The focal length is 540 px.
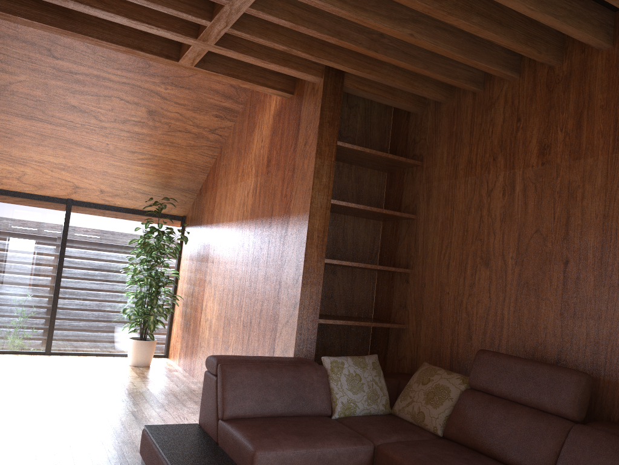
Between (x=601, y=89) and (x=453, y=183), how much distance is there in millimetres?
1049

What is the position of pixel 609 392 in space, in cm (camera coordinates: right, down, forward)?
(129, 69, 238)

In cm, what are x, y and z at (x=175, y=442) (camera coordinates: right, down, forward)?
(-68, 99, 255)

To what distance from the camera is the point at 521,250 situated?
2.90 m

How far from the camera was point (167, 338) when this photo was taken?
19.2 ft

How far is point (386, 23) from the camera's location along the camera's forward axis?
8.65 ft

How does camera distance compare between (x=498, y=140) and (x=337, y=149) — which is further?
(x=337, y=149)

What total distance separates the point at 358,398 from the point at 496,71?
198cm

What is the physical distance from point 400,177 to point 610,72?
1636 millimetres

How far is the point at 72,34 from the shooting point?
3.14 meters

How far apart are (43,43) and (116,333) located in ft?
9.75

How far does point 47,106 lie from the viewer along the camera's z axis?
4.38m

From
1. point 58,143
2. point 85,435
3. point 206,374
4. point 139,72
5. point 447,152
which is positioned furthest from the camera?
point 58,143

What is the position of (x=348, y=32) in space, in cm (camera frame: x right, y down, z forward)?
(16, -108, 286)

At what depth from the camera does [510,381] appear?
2.56 m

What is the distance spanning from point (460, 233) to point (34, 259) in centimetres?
416

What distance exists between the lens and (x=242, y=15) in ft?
9.42

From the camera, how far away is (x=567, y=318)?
261 centimetres

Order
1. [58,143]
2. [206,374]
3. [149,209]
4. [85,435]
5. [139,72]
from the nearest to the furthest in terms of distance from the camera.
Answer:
[206,374] < [85,435] < [139,72] < [58,143] < [149,209]

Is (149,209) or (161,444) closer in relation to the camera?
(161,444)

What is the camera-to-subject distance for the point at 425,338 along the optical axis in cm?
349

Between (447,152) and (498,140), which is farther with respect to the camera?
(447,152)

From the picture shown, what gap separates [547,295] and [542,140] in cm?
83
